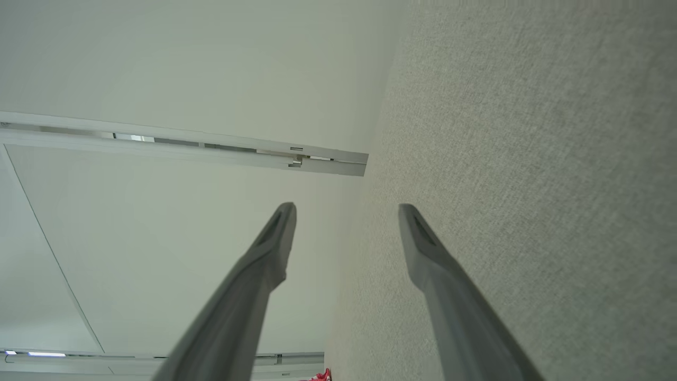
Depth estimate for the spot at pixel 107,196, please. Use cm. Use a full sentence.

The camera is separated from the spot at pixel 107,196 by 64.4 cm.

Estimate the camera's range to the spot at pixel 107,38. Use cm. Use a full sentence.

Relative to the camera, the spot at pixel 107,38 sits at a depth of 49.4 cm.

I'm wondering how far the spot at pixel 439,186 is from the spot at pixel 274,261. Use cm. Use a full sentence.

The distance of the spot at pixel 274,261 from the spot at pixel 439,186 is about 16.8 cm.

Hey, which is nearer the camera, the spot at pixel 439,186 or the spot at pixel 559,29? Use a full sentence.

Of the two, the spot at pixel 439,186 and the spot at pixel 559,29, the one nearest the camera is the spot at pixel 559,29.

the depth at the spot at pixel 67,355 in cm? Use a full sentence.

The depth of the spot at pixel 67,355 is 83.4 cm.

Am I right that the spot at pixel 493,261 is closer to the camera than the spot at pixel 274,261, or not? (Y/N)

N

